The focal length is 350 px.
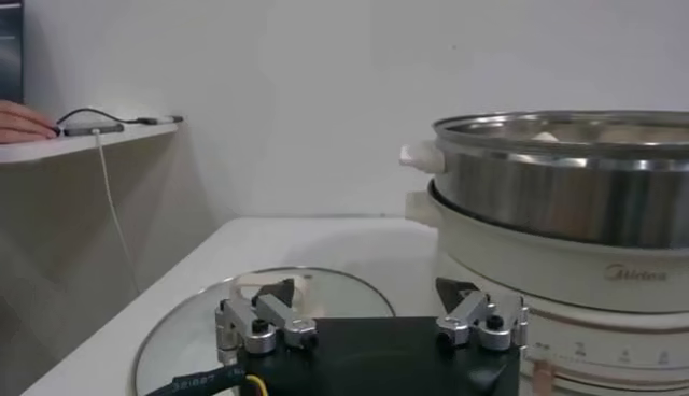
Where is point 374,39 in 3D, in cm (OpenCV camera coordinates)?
(4.7, -29.3, 63.8)

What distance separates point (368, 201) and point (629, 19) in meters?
0.54

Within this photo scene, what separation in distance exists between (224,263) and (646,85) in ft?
2.54

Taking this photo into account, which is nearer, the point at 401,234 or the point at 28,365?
the point at 401,234

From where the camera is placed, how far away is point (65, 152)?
1.558ft

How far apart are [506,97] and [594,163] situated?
44.9cm

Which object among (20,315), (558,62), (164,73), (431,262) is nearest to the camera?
(431,262)

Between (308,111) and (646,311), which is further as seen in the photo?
(308,111)

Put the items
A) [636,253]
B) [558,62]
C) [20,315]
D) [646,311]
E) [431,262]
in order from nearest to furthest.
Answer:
[636,253], [646,311], [431,262], [558,62], [20,315]

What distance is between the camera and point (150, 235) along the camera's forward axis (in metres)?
0.82

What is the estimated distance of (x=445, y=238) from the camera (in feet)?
1.24

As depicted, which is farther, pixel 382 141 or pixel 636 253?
pixel 382 141

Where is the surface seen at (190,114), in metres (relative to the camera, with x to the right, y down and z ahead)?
(-0.324, -0.178, 0.723)

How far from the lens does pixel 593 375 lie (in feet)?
0.93

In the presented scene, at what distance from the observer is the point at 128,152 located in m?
0.76

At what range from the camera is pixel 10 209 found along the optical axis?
84.5 cm

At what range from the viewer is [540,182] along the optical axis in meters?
0.26

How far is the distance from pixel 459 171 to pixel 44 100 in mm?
882

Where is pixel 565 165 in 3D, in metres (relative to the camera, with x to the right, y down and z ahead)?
(0.154, -0.026, 0.248)

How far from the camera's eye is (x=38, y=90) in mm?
744

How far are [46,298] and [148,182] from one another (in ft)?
1.58

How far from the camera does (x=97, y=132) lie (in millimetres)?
529

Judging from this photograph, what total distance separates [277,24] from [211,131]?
251mm
